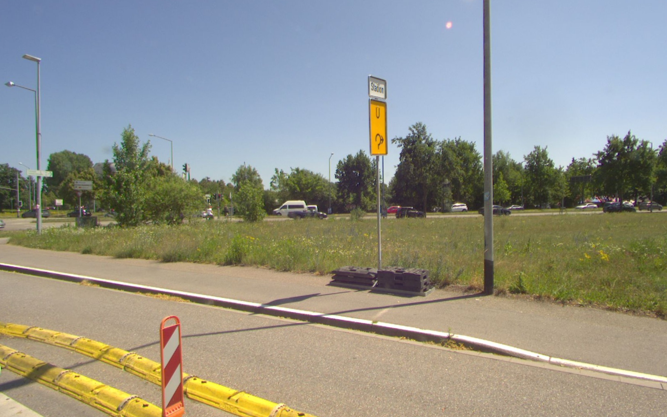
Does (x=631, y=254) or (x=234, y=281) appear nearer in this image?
(x=234, y=281)

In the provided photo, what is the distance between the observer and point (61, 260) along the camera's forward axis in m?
11.7

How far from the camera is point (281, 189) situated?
2771 inches

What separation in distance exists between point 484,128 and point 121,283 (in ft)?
24.6

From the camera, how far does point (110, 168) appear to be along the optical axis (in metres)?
25.1

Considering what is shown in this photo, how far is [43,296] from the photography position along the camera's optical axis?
7530 millimetres

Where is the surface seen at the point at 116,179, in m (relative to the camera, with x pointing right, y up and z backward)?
(-12.89, 1.63, -24.57)

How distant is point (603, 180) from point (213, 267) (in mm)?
57989

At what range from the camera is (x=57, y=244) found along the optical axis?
1529cm

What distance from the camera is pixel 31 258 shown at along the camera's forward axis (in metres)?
12.4

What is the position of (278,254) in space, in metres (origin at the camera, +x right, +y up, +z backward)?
(-1.31, -1.07, -9.69)

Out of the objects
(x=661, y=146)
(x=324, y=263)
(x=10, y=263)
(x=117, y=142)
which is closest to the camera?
(x=324, y=263)

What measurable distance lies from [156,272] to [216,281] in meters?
2.02

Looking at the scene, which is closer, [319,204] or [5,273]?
[5,273]

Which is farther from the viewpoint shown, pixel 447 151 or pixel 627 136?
pixel 627 136

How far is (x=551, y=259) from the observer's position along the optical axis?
9.47 meters

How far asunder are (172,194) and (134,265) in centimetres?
1768

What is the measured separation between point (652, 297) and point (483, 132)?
3.34 m

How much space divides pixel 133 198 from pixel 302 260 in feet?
66.4

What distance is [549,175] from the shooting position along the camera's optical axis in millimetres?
76978

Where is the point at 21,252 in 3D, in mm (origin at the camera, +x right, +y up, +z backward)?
(-10540, -1431, -14124)

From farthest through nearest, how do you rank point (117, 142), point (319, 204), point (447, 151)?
point (319, 204) → point (447, 151) → point (117, 142)

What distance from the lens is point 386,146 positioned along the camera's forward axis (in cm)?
720
